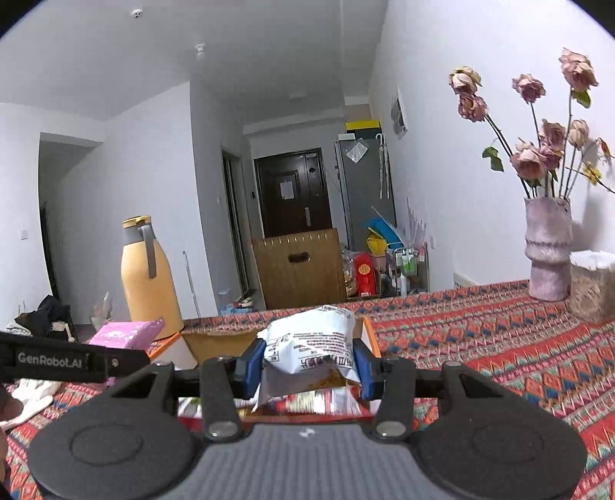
How far does the camera sit from the spot at pixel 237,255?
3.78 m from the camera.

Which is closer to the camera if you compare the white crinkled snack packet at 311,344 and the pink packet at 127,333?
Should be the white crinkled snack packet.

what is distance between the white crinkled snack packet at 311,344 and the pink packet at 127,333
The distance is about 0.15 m.

How far does the camera sit from the spot at pixel 237,62?
I'd estimate 2.31 m.

Which sits closer to the camera, the spot at pixel 167,345 or the spot at pixel 250,197, in this frame?
The spot at pixel 167,345, by the look of it.

